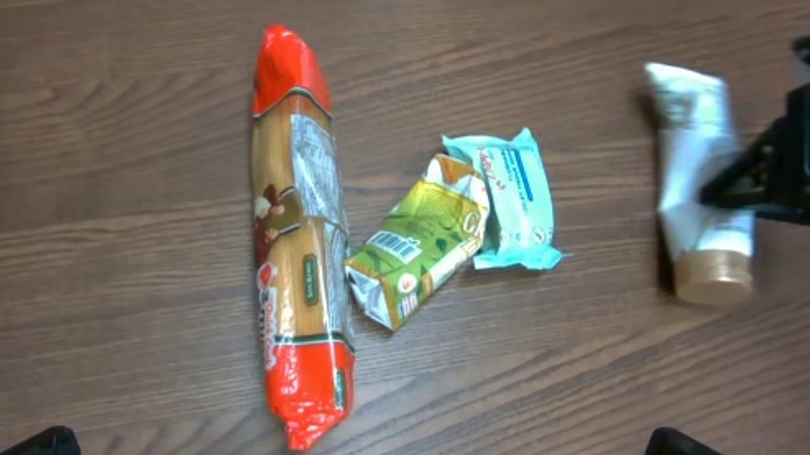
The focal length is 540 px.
Prompt: Stitching this image onto the right end of a panorama, would the tube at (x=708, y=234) sit nearer the stitch line than the far edge?
Response: no

Prompt: Suppose the pasta packet at (x=406, y=260) was accidentally set down in the tube's spot. To return it, should it go left or right in this view?
Response: left

